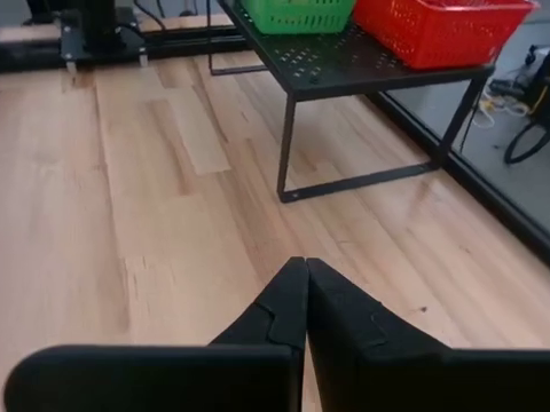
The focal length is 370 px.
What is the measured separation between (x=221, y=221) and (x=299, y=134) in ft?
0.604

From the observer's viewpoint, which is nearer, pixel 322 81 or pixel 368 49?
pixel 322 81

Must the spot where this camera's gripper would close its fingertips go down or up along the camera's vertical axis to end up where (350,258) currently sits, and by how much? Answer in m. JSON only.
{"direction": "down", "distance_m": 0.031}

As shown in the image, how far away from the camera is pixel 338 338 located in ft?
0.231

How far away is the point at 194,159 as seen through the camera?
1.449 feet

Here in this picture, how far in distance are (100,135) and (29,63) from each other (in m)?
0.217

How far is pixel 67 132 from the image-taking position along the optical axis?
460 mm

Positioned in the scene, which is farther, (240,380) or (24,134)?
(24,134)

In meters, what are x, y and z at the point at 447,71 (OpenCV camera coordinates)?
(0.161, -0.125, 0.344)

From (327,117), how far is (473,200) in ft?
0.729

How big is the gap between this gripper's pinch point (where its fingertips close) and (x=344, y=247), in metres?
0.262

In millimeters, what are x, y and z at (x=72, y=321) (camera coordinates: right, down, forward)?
(-159, 91, 290)

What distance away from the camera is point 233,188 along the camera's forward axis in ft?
1.350

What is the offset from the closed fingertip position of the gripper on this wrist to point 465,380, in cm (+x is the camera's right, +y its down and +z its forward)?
(0.8, -0.3, -7.4)

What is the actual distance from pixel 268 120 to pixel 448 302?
0.319 metres

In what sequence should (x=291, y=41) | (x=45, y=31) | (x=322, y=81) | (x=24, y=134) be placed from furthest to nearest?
(x=45, y=31) > (x=24, y=134) > (x=291, y=41) > (x=322, y=81)

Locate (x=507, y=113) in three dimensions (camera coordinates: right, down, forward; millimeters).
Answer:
(1459, -580, 2317)

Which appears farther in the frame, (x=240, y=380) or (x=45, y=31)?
(x=45, y=31)

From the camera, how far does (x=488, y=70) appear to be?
358 millimetres

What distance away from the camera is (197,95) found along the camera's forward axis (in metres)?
0.544

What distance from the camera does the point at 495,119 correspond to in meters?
2.262

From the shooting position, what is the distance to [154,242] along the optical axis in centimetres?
35.0

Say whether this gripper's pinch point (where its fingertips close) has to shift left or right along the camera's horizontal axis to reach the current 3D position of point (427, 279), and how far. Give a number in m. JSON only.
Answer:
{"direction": "right", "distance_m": 0.132}

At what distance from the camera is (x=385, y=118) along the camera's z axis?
54.0 cm

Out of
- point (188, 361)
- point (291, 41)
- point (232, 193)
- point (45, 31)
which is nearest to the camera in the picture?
point (188, 361)

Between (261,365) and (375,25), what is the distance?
40.2 centimetres

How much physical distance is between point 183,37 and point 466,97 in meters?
0.480
